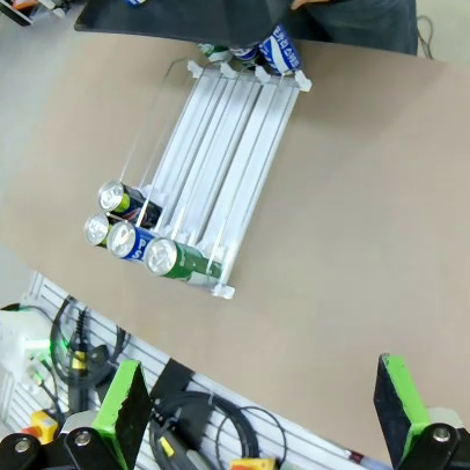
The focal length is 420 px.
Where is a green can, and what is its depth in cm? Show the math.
Pixel: (173, 259)
Endpoints: (178, 279), (188, 247)
Span in pixels = √((188 − 178)² + (279 − 247)²) = 34 px
Real span ≈ 4.5 cm
Depth = focal length × real span / span in pixels = 420 × 4.5 / 34 = 55.6 cm
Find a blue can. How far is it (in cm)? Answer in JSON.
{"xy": [278, 50], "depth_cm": 63.5}
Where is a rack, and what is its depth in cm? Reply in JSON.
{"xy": [206, 166], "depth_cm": 70.7}
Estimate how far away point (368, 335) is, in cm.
55.5
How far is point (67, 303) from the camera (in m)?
0.949
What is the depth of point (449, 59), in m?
1.530
